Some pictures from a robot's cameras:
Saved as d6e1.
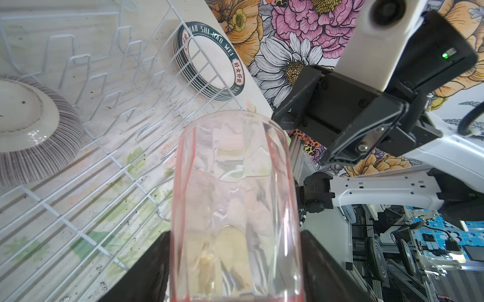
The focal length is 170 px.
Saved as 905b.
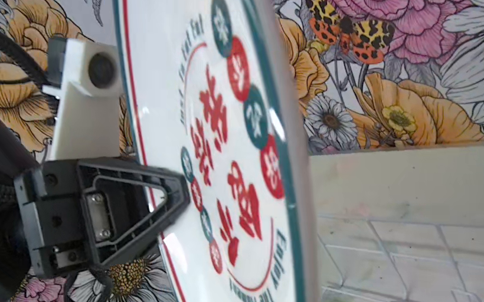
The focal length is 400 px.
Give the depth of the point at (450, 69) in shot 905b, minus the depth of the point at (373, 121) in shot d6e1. 16.4 inches
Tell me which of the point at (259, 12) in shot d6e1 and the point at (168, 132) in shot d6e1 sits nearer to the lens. the point at (168, 132) in shot d6e1
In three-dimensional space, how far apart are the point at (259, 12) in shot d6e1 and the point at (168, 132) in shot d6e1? 20.6 inches
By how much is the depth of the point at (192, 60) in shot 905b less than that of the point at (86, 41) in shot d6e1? 4.4 inches
